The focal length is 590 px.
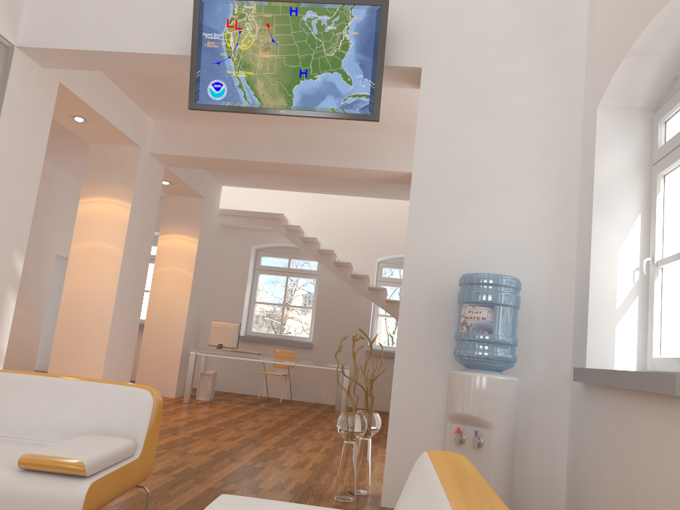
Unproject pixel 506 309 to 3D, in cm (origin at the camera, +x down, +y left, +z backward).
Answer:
(32, -98, -346)

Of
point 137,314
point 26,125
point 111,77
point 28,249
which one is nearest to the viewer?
point 26,125

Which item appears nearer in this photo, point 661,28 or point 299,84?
point 661,28

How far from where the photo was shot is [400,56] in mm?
4237

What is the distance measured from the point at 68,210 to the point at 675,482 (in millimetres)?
9894

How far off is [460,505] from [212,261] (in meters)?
9.93

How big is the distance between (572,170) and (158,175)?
509 cm

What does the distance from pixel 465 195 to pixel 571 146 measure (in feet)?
2.58

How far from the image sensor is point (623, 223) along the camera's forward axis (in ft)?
11.7

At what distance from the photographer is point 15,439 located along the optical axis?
9.14 feet

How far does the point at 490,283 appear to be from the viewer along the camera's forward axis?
11.4 ft

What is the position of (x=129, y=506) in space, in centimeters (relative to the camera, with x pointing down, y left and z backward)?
(135, 113, -316)

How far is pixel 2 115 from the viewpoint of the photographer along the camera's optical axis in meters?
4.52

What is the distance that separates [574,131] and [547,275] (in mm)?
1015

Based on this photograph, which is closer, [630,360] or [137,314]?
[630,360]

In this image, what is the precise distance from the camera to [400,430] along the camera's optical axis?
3.80 metres

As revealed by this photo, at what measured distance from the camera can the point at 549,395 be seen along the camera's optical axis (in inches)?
147

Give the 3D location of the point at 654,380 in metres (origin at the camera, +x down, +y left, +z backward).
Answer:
(0.50, -1.26, -2.35)

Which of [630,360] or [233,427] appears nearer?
[630,360]

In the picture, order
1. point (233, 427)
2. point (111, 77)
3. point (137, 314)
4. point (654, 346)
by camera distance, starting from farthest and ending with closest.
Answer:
point (137, 314), point (233, 427), point (111, 77), point (654, 346)

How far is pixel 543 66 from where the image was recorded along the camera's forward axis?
4114 mm

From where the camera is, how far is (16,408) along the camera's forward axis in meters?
2.87

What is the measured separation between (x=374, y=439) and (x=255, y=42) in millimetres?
4453
